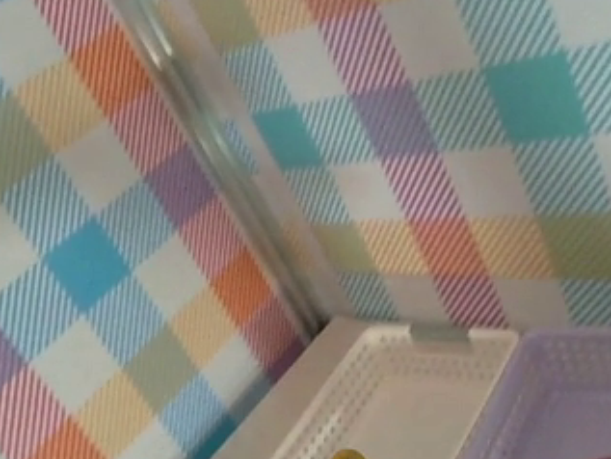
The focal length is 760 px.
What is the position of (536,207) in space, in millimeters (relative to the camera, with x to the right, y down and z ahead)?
(246, -23, 805)

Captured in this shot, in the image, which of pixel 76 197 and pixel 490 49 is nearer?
pixel 490 49

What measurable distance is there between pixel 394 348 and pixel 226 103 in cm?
38.8

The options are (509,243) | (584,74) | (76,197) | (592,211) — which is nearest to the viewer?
(584,74)

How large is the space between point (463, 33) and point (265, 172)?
395mm

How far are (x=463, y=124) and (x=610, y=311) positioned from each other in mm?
265

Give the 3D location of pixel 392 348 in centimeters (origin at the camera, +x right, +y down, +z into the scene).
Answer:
(10.5, 14.4, 90.9)

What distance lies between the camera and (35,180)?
0.89 meters

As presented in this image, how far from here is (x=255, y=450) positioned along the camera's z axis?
956 mm

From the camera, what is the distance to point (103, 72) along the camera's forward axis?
0.95 metres

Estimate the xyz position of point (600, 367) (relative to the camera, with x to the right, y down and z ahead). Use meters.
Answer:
(0.298, 0.139, 0.755)

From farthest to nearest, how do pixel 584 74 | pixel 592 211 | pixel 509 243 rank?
1. pixel 509 243
2. pixel 592 211
3. pixel 584 74

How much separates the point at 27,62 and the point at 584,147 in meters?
0.62

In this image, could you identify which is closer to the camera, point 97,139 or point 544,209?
point 544,209

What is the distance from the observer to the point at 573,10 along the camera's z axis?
2.153 ft

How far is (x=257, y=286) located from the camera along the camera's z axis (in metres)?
1.12

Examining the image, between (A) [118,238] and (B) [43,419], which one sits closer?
(B) [43,419]

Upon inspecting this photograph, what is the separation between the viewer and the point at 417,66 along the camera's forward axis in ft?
2.59

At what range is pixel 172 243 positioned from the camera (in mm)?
1019

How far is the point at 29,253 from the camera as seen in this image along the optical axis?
878mm

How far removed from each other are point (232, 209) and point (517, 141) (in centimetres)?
45.8

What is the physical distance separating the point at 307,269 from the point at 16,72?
0.48m

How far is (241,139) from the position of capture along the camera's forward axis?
3.402 feet
